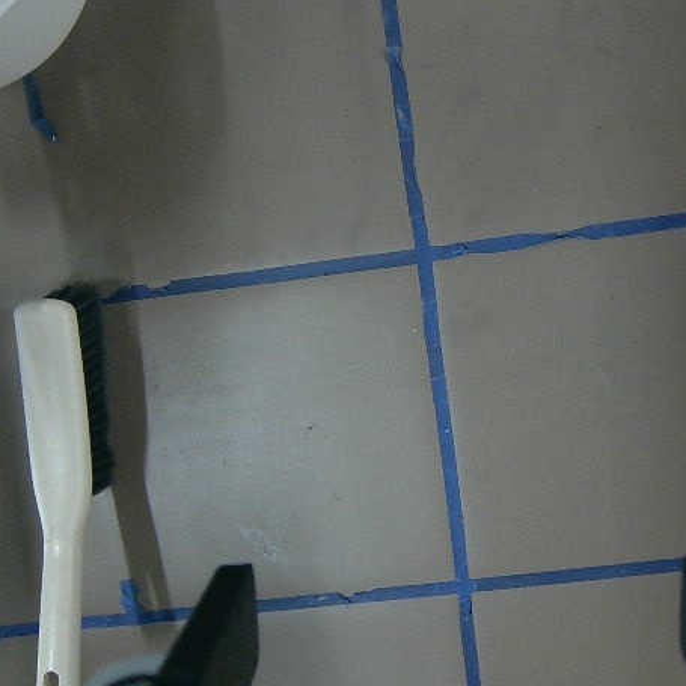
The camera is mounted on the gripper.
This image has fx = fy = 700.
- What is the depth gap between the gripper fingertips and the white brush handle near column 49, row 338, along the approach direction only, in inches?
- 10.8 in
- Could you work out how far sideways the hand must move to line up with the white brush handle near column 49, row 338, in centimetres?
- left by 23.6 cm
